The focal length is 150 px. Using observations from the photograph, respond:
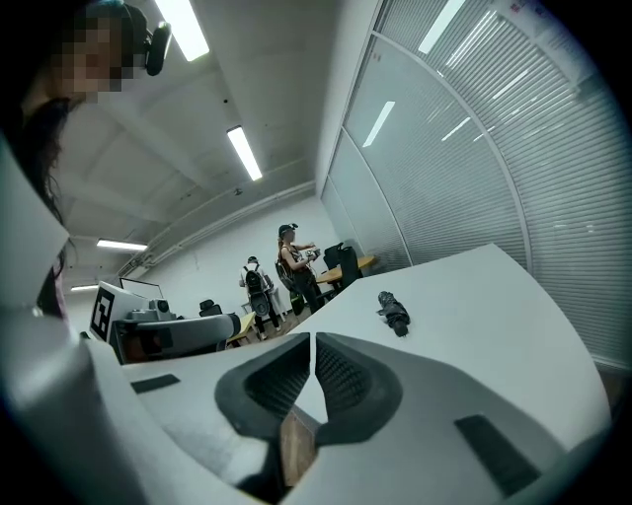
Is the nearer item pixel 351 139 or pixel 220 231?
pixel 351 139

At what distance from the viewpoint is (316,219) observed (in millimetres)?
3285

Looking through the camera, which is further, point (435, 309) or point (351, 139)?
point (351, 139)

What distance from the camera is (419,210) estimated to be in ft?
3.429

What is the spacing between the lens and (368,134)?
113.0 centimetres

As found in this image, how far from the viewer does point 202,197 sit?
9.318 ft

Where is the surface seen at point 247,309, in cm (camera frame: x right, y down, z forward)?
(-143.4, 111.6, 282.2)

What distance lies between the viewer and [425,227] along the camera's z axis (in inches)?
41.74

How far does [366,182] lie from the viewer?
153.8 cm

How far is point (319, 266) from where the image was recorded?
131.62 inches

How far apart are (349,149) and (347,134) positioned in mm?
176

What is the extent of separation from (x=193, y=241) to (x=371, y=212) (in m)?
3.622

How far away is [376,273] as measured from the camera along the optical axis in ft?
7.241

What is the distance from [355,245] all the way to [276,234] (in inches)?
68.11

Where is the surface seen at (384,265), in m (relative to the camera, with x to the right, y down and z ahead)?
(0.908, 0.144, 1.908)

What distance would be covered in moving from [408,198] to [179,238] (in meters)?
4.937

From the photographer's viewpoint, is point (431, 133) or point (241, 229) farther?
point (241, 229)

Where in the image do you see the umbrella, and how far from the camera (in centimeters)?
[395, 312], 41.2 centimeters
